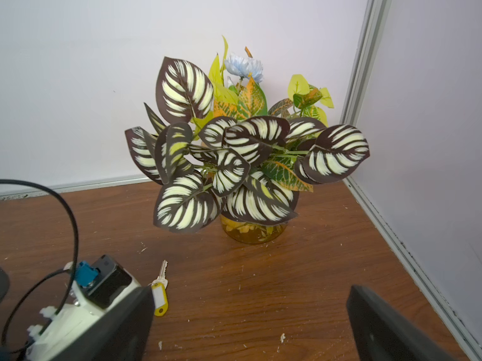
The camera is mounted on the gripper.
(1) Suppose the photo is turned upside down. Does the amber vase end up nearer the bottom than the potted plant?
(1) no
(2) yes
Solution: 1
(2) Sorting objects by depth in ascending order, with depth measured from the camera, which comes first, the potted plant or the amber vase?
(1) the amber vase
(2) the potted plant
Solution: 2
